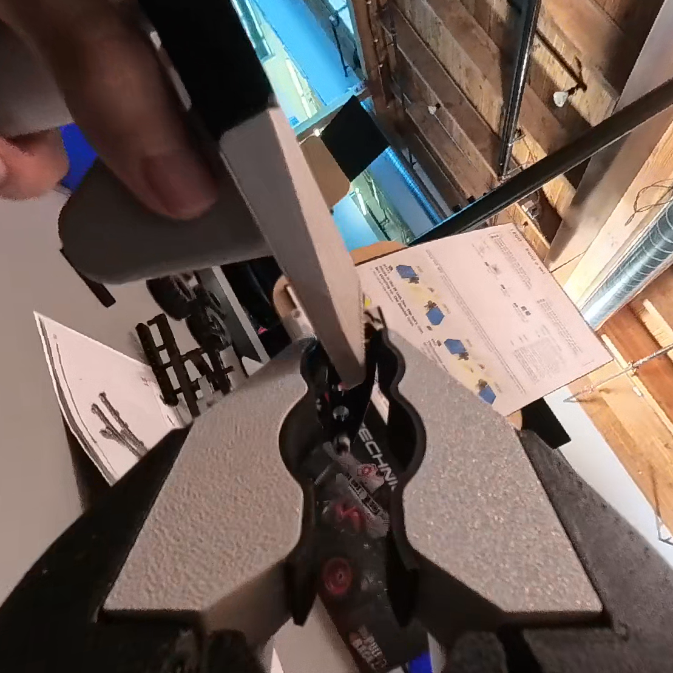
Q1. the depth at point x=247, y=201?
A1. Around 10.5 centimetres.

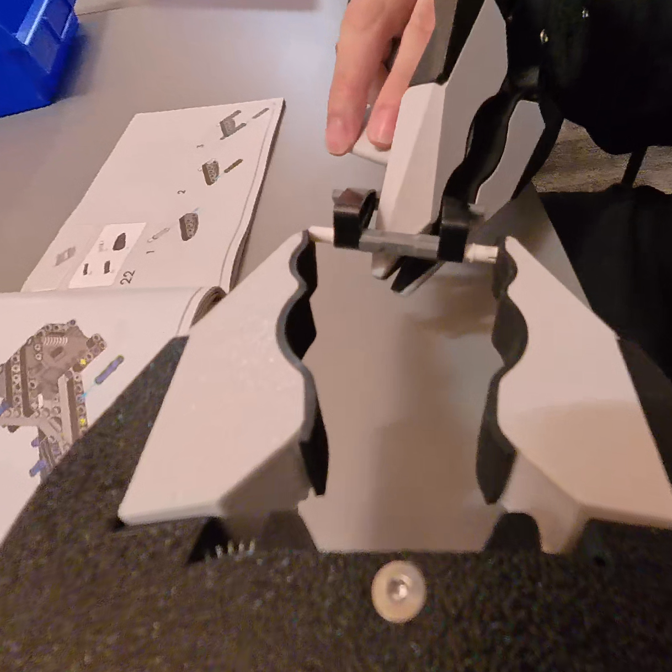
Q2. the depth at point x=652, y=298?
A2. Around 24.2 centimetres.

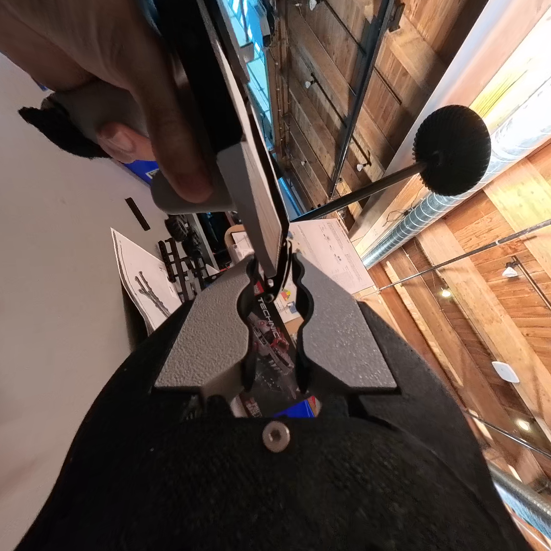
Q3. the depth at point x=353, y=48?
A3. Around 344.3 centimetres.

